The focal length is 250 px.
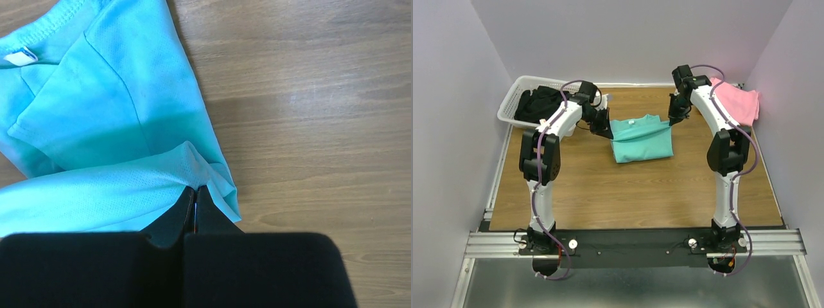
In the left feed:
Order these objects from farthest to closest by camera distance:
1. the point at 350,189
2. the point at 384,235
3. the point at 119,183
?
the point at 384,235, the point at 350,189, the point at 119,183

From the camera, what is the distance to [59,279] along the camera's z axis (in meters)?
0.030

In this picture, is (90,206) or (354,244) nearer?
(90,206)

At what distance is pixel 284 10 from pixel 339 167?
0.493 ft

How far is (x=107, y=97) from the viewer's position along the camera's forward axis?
8.92 inches

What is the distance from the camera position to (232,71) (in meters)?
0.207

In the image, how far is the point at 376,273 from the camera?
0.319 m

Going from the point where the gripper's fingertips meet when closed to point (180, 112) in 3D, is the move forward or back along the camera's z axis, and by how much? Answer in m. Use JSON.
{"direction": "forward", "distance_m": 0.071}

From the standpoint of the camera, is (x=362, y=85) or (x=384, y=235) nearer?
(x=362, y=85)

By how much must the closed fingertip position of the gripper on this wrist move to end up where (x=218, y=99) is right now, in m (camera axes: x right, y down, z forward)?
(0.016, -0.069, 0.073)

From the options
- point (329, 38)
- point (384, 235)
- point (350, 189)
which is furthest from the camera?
point (384, 235)

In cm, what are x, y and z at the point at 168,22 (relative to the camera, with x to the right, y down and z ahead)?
(-2.9, -10.1, 19.0)

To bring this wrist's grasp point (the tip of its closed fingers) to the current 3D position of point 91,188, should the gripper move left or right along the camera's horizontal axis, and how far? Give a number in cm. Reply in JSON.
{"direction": "left", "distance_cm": 7.3}

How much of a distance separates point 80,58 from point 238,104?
0.458ft

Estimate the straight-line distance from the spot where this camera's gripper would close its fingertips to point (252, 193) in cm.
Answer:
14.1

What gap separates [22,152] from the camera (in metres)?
0.264

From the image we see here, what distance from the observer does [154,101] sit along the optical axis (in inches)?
8.63

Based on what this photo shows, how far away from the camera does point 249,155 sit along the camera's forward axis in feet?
0.818

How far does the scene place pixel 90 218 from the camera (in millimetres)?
181

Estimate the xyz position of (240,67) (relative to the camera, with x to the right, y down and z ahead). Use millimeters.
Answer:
(28, -71, 204)

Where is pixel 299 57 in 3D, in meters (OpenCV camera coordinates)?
(0.072, -0.075, 0.194)

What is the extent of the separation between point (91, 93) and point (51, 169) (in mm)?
111

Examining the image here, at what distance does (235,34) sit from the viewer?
0.191 m

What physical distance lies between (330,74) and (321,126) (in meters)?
0.046

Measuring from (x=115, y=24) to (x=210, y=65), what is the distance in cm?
8.0

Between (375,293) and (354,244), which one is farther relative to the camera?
(375,293)

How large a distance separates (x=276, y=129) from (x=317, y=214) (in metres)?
0.118
